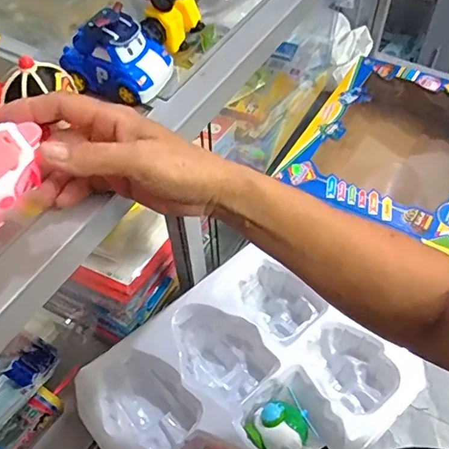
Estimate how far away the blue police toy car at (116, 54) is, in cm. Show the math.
Edges: (78, 28), (155, 97)
Real size ≈ 9.2 cm
Size in pixels = √((155 - 78)² + (97 - 28)²) = 103 px
Focal length ≈ 470 px
Distance from the camera = focal length × real size / size in pixels = 470 × 9.2 / 103 = 42.0 cm
